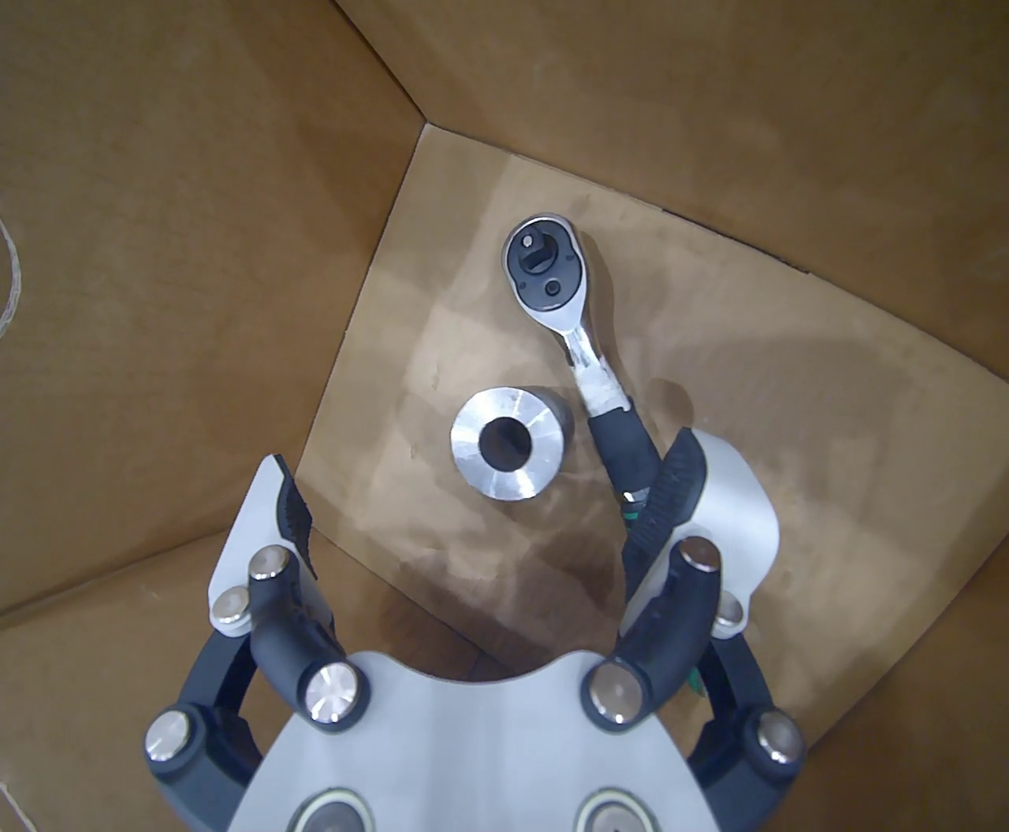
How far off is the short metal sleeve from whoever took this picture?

13.5 centimetres.

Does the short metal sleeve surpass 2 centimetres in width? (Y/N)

Y.

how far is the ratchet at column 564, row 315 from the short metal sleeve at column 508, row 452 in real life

5.4 centimetres.

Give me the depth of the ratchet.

14.0 centimetres.

